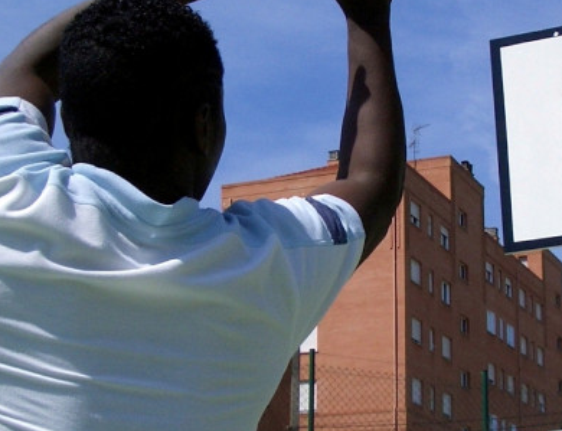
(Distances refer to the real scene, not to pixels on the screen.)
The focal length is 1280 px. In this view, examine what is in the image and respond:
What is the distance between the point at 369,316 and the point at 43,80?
149ft

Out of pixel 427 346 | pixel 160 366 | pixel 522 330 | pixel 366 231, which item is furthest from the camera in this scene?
pixel 522 330

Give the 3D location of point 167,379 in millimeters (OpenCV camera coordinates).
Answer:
(-121, 175, 1372)

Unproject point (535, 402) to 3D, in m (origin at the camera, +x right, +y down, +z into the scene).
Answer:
(12.03, 8.87, 60.12)

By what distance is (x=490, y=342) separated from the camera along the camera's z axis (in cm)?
5530

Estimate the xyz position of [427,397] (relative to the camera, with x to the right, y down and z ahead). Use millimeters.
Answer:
(5343, 6636, 46575)

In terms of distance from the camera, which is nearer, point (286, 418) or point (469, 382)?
point (286, 418)

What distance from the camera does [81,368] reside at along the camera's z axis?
1.34 meters

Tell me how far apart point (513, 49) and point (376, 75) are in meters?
8.98

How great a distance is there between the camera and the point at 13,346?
1.35 m

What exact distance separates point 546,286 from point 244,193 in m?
21.7

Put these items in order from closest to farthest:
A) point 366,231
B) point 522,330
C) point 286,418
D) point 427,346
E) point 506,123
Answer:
point 366,231 → point 506,123 → point 286,418 → point 427,346 → point 522,330

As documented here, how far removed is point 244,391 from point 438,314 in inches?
1926

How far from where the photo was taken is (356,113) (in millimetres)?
1716

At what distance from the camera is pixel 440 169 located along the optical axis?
53696 millimetres

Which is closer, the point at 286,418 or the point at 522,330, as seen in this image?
the point at 286,418

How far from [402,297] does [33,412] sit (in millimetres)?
45417

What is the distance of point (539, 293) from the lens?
62984mm

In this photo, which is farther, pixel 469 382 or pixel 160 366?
pixel 469 382

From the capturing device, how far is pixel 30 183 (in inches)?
54.6

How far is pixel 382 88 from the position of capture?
1.73m

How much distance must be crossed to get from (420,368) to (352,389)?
15.3 feet

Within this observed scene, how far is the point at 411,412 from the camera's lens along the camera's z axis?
145 ft
